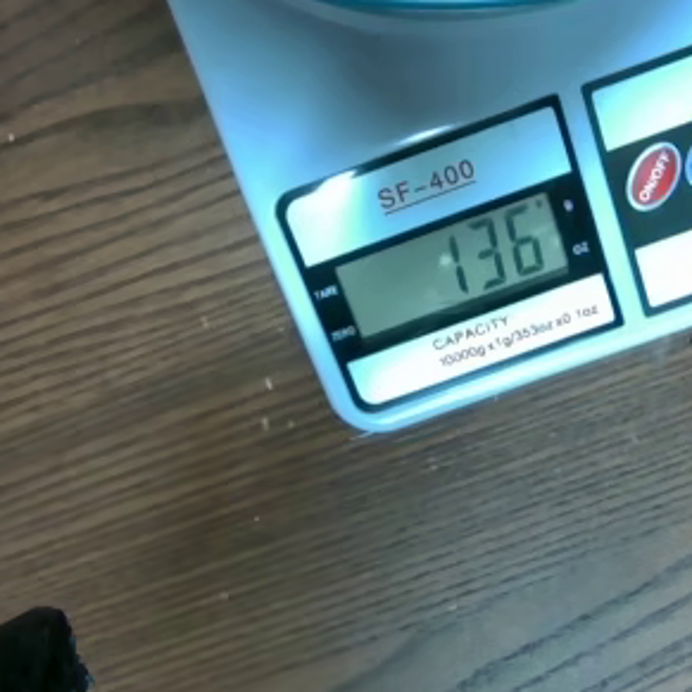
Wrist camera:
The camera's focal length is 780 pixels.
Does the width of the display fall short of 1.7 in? yes
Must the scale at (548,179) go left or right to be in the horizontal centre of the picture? left
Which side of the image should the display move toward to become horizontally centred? left
